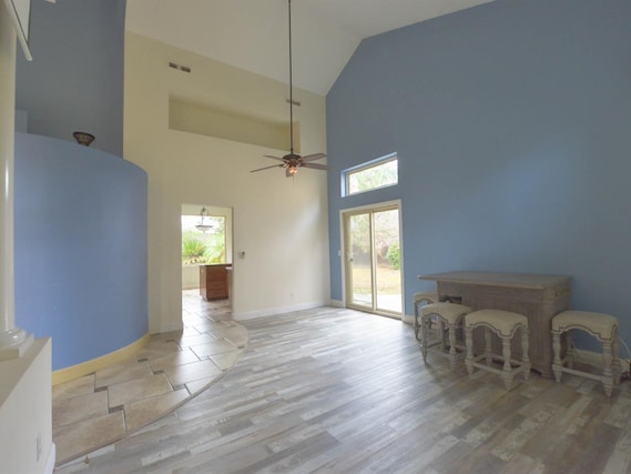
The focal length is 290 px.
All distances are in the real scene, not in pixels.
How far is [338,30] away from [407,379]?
5.93 m

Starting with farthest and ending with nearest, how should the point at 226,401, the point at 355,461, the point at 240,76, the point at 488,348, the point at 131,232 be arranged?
1. the point at 240,76
2. the point at 131,232
3. the point at 488,348
4. the point at 226,401
5. the point at 355,461

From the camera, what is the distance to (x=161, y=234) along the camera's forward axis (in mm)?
4631

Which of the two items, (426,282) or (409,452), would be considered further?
(426,282)

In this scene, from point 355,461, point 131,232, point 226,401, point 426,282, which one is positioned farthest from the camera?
point 426,282

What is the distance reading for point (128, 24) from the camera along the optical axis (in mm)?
4407

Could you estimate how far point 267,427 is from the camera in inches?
84.4

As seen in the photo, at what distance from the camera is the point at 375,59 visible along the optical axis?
550cm

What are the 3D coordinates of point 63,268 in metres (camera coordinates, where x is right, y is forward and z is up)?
(-2.65, 2.94, -0.33)

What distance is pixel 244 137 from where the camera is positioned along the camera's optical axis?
20.0 ft

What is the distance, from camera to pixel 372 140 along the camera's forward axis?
5589mm

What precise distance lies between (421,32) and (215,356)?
5.82 m

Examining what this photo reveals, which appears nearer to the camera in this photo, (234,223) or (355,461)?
(355,461)

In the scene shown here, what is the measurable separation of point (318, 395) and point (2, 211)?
2586 millimetres

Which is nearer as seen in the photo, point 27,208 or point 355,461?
point 355,461

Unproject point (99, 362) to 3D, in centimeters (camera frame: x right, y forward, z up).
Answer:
(-248, 320, -143)

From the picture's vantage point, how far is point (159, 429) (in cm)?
214

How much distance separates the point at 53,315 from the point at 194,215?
7314mm

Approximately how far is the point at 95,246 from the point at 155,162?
6.48ft

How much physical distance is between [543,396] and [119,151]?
20.3 ft

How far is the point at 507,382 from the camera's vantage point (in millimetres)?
2701

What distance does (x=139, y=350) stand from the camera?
3.79 metres

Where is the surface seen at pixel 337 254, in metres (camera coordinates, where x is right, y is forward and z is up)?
(0.49, 6.40, -0.40)
